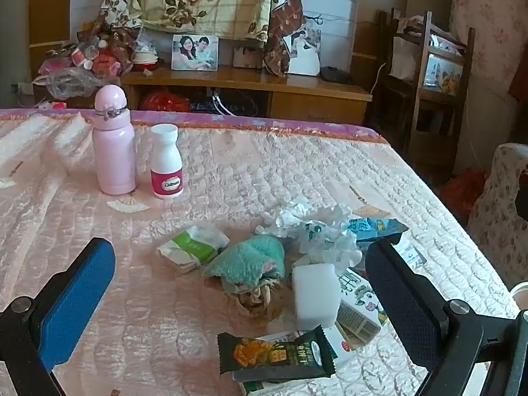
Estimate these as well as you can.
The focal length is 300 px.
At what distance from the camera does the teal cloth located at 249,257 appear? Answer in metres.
0.251 m
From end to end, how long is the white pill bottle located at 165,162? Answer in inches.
4.4 in
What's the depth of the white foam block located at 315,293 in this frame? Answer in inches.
9.4 in
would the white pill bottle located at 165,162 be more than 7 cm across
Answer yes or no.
no
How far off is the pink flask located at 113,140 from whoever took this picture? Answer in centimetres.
40.6 cm
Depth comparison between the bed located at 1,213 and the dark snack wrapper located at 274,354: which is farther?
the bed
